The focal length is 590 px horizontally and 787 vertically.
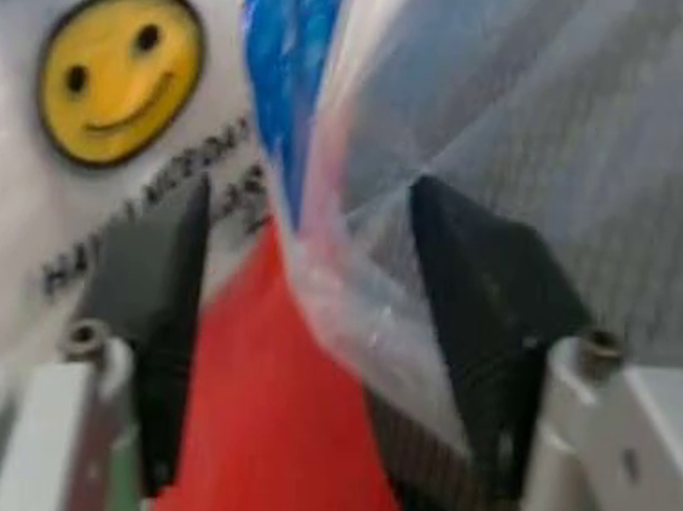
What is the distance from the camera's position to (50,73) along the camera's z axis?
35.3 centimetres

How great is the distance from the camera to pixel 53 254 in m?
0.365

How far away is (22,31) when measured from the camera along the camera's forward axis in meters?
0.337

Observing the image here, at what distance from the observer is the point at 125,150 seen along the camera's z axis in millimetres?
397

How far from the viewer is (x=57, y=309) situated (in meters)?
0.373

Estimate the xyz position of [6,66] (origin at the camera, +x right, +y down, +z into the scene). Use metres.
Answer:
(-0.202, -0.085, 0.332)

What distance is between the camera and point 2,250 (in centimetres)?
34.6

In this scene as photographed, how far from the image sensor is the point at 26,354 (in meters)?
0.367

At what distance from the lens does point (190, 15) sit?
40.9 centimetres

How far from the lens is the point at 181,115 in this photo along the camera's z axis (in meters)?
0.421

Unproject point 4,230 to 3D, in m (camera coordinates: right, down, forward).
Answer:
(-0.208, -0.011, 0.344)

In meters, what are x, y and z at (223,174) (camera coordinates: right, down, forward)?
(-0.092, -0.048, 0.457)
